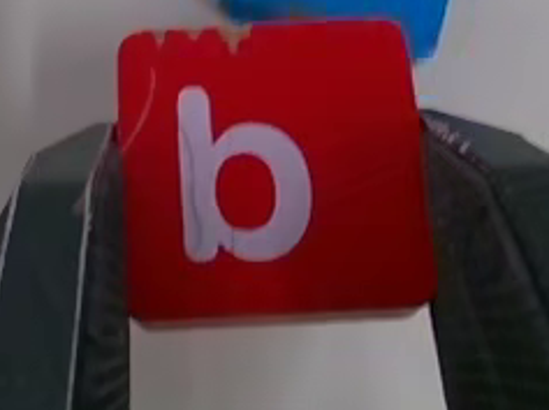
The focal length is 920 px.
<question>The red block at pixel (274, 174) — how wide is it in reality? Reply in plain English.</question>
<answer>3.1 cm or so.</answer>
